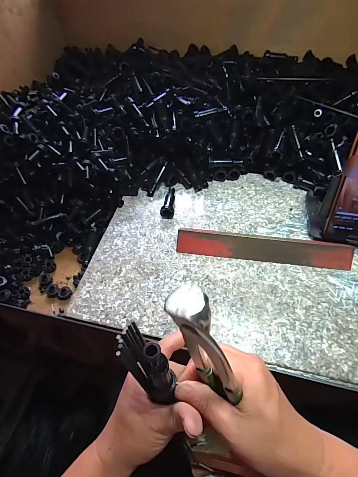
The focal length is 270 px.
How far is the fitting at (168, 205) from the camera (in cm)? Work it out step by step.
Edges: (169, 187), (167, 219)
Physical size ≈ 5.6 cm
Apparent size = √((169 − 167)² + (219 − 187)²) = 32 px
Distance = focal length × physical size ÷ apparent size = 270 × 5.6 ÷ 32 = 47.2 cm
